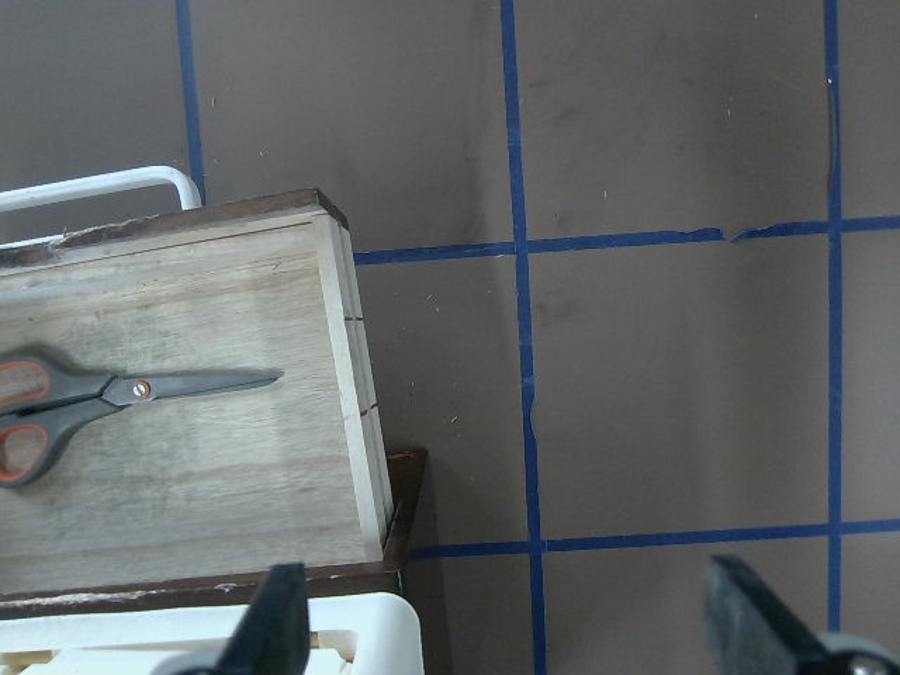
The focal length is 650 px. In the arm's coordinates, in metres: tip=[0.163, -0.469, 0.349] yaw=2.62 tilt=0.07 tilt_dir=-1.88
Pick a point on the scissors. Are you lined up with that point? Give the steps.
Scissors: at (48, 401)
Where the gripper would land: (479, 397)
Offset right in the image ≈ -0.256 m
Offset up in the image ≈ 0.020 m
Image right, in the arm's axes = (cos(yaw), sin(yaw)) = (cos(2.62), sin(2.62)) = (-0.867, 0.498)
Image up, in the arm's axes = (-sin(yaw), cos(yaw)) = (-0.498, -0.867)
Move = offset right · image right + offset up · image up = -0.256 · (-0.867, 0.498) + 0.020 · (-0.498, -0.867) = (0.212, -0.145) m
New position = tip + move = (0.163, -0.469) + (0.212, -0.145) = (0.375, -0.614) m
Distance to move = √(0.212² + (-0.145)²) = 0.257 m
Lined up (within 0.02 m)? 0.257 ≥ 0.02, so no
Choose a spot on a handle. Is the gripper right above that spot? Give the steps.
Handle: at (35, 439)
Where the gripper would land: (479, 397)
Offset right in the image ≈ -0.270 m
Offset up in the image ≈ -0.004 m
Image right, in the arm's axes = (cos(yaw), sin(yaw)) = (cos(2.62), sin(2.62)) = (-0.867, 0.498)
Image up, in the arm's axes = (-sin(yaw), cos(yaw)) = (-0.498, -0.867)
Move = offset right · image right + offset up · image up = -0.270 · (-0.867, 0.498) + (-0.004) · (-0.498, -0.867) = (0.236, -0.131) m
New position = tip + move = (0.163, -0.469) + (0.236, -0.131) = (0.399, -0.600) m
Distance to move = √(0.236² + (-0.131)²) = 0.270 m
Lined up (within 0.02 m)? 0.270 ≥ 0.02, so no
